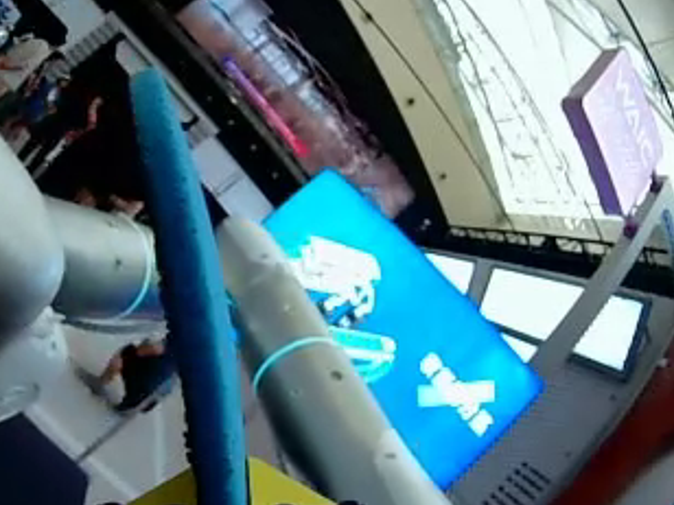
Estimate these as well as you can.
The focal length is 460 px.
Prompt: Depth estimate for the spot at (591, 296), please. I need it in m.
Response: 1.96 meters

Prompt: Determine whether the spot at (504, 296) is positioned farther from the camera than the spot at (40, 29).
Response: No

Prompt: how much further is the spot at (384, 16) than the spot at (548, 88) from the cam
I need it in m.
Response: 0.94 meters

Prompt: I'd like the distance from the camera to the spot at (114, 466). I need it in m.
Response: 2.40 meters

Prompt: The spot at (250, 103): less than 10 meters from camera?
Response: Yes

